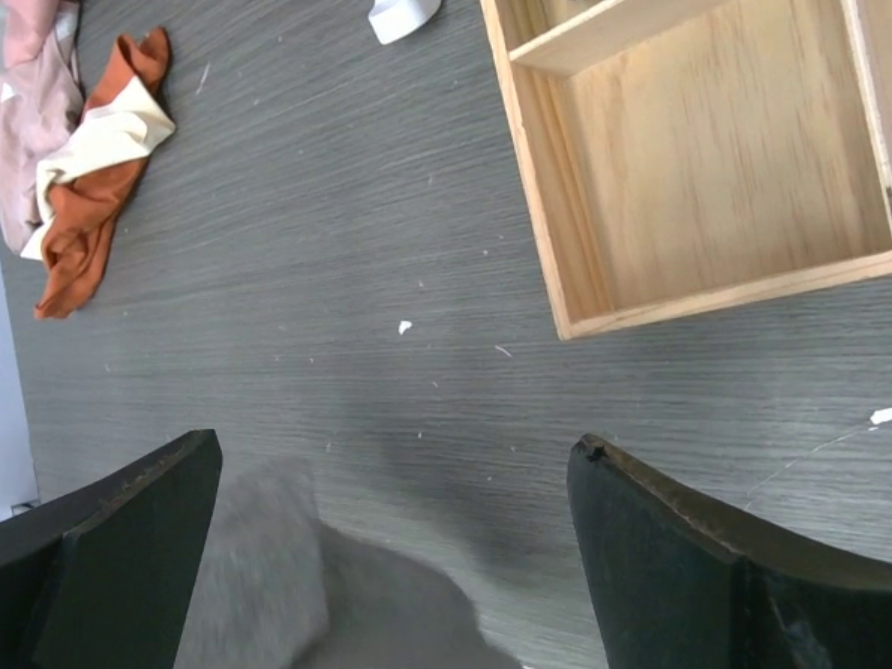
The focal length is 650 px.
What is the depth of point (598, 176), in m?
0.283
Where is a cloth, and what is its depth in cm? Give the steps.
Location: (93, 170)
Edges: (54, 151), (131, 189)
Size in the image = sqrt((131 - 54)^2 + (189 - 151)^2) = 86 px
Actual size: about 6.7 cm
Depth = focal length * actual size / size in the image = 650 * 6.7 / 86 = 50.6 cm
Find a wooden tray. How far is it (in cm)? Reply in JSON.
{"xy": [781, 143], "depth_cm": 23.8}
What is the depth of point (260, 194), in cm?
43.3
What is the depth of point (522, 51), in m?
0.249
